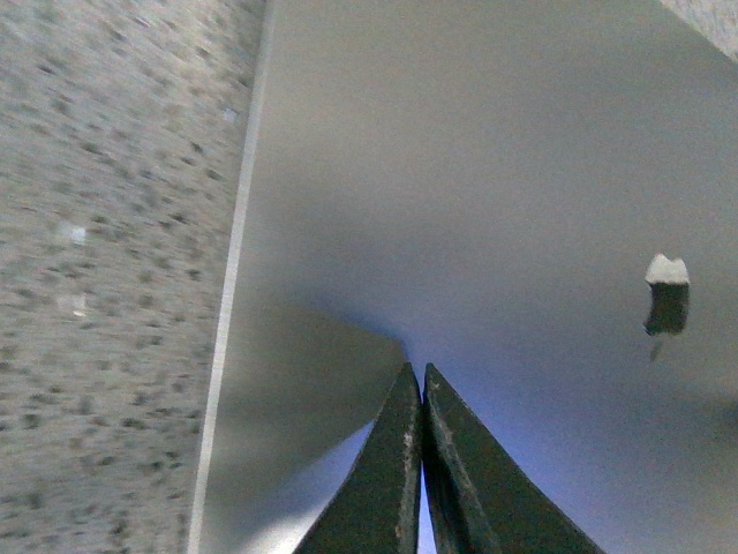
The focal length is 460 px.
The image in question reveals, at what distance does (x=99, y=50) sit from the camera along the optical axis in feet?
0.275

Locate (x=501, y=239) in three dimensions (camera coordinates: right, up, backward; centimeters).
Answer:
(3.3, 1.1, -11.6)

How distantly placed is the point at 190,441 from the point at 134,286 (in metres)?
0.032

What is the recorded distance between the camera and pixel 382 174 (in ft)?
0.328

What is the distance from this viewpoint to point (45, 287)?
0.080 metres

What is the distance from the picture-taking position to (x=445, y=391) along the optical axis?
83 millimetres

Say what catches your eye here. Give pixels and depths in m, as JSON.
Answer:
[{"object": "grey lid", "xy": [484, 186], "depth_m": 0.113}]

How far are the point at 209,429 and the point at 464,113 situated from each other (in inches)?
3.56

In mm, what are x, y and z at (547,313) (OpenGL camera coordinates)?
(48, -8, -124)

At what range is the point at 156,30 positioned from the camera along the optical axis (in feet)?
0.290

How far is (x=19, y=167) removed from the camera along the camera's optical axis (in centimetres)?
7.8

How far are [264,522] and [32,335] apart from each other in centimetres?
5.5

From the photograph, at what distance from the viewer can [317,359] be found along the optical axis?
3.75 inches

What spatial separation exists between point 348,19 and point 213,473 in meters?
0.098

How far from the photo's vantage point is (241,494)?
91mm
